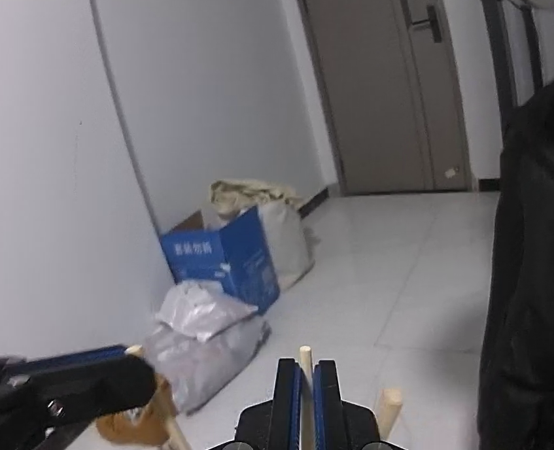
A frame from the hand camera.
Prompt: Distance of point (377, 128) from the lens? Roughly is fine. Tell me briefly.
Response: Roughly 2.3m.

Prompt: Distance of point (308, 152) from the lens? Roughly is fine. Tell me briefly.
Response: Roughly 2.4m.

Prompt: Distance of point (408, 96) from the lens? Roughly is fine. Tell me briefly.
Response: Roughly 2.1m.

